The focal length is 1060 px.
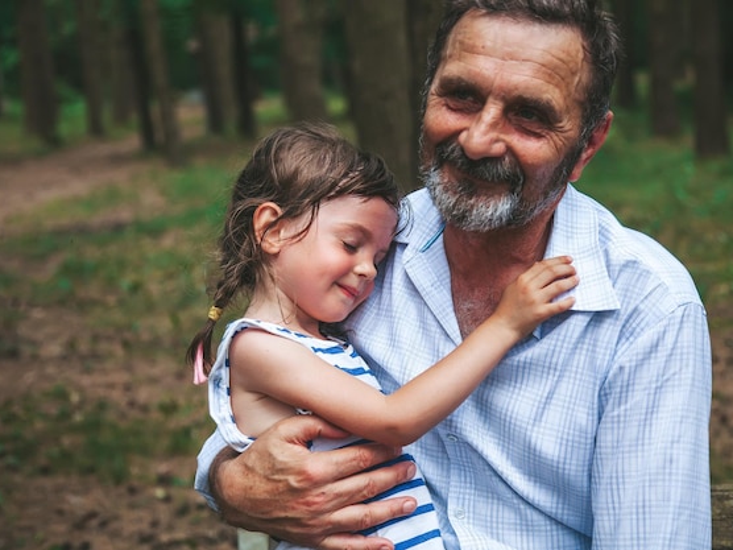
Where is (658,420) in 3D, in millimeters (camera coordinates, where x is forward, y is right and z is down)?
(2465, 682, 339)

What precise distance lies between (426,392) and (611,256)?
61 centimetres

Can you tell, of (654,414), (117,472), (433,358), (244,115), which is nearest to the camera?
(654,414)

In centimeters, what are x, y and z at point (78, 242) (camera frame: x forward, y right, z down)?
(1377, -374, -43)

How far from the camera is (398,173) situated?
726cm

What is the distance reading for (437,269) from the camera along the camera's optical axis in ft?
10.00

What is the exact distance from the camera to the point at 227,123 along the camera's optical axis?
2855 cm

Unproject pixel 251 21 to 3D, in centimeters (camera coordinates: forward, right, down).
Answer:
(2598, -283, -621)

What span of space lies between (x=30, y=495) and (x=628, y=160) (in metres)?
14.5

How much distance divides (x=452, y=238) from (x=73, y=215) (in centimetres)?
1415

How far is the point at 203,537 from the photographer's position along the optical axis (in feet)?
18.5

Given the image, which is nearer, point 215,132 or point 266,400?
point 266,400

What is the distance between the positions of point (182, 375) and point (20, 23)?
69.7 feet

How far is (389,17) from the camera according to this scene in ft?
23.9

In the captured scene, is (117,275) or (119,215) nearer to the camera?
(117,275)

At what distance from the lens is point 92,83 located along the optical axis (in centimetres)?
2941

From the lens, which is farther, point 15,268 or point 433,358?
point 15,268

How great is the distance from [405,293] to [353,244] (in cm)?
25

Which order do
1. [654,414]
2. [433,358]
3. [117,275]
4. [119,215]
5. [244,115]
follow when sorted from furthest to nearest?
1. [244,115]
2. [119,215]
3. [117,275]
4. [433,358]
5. [654,414]

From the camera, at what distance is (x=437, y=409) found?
2.58 metres

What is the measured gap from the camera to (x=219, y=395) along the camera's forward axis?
2.94 m

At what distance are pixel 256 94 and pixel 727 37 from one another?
20.6 metres

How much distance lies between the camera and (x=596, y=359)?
2614 millimetres
